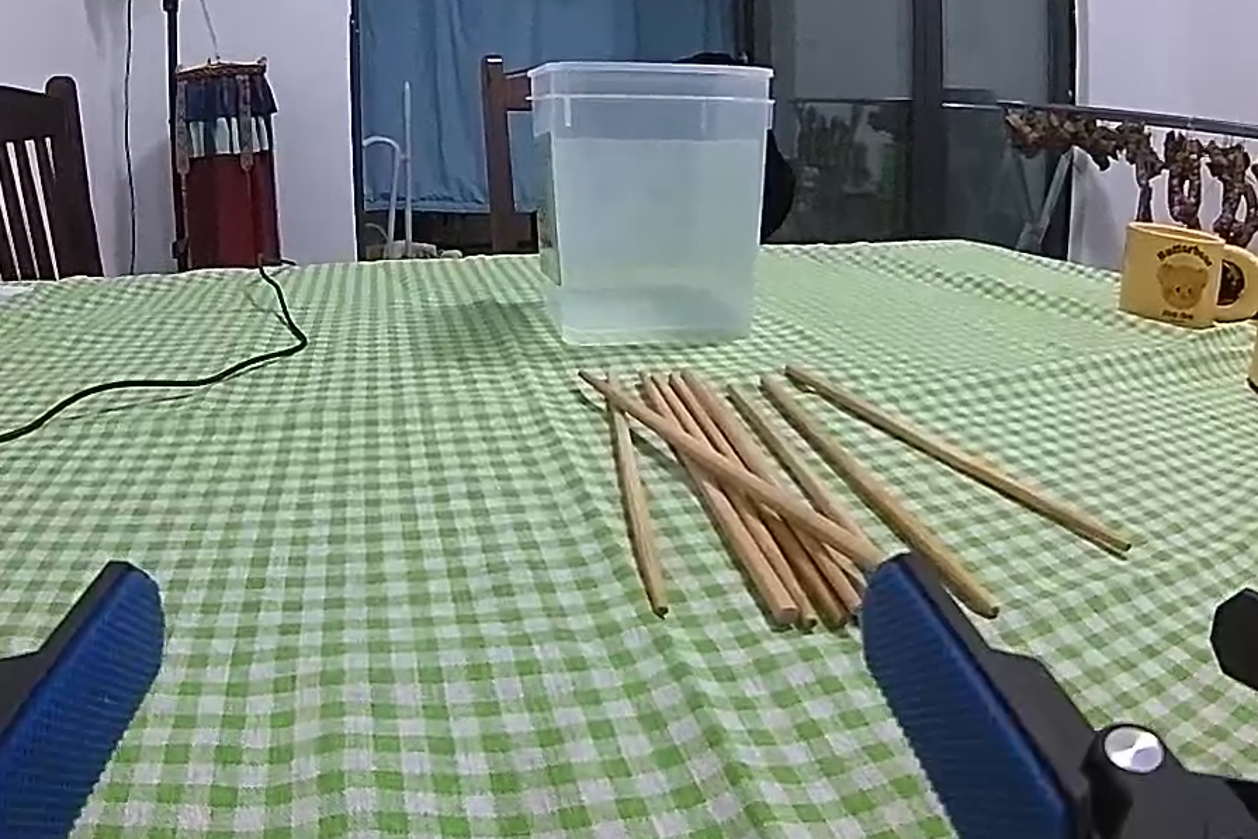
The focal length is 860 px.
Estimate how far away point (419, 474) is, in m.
0.352
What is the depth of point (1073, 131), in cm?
191.0
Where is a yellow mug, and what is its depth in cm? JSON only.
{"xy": [1174, 269], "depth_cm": 53.3}
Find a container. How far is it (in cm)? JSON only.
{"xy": [651, 211], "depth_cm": 52.4}
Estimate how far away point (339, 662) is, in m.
0.223
